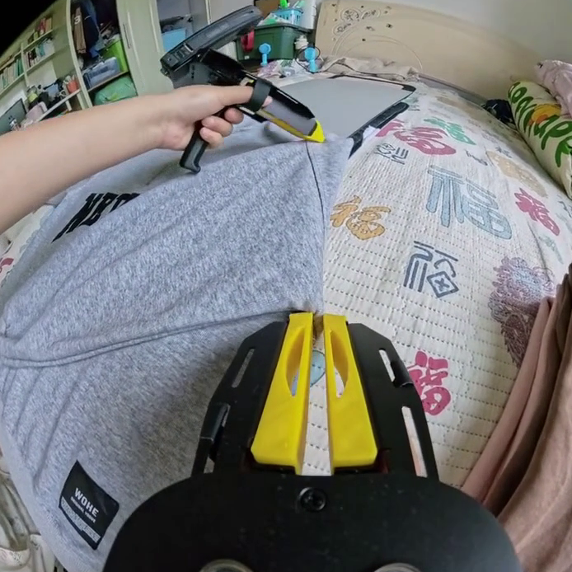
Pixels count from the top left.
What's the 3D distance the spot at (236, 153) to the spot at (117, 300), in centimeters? ~27.6 centimeters
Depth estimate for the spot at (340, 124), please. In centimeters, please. ~41.0 centimeters
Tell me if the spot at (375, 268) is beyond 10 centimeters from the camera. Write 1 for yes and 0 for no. 1
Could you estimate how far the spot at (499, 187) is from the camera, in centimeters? ~31.6 centimeters
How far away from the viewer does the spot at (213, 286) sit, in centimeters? ~20.1 centimeters
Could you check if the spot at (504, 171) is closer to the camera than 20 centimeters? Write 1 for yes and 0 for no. 0
